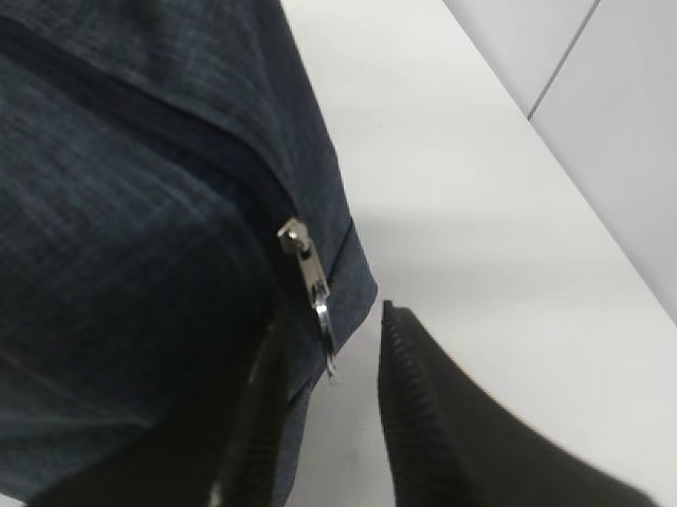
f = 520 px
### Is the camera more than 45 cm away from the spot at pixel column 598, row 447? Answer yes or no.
No

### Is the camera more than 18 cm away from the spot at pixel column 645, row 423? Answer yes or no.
Yes

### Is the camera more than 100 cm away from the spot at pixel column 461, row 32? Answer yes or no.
No

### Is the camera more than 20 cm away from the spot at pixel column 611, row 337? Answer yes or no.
Yes

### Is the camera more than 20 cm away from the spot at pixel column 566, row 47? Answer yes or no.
Yes

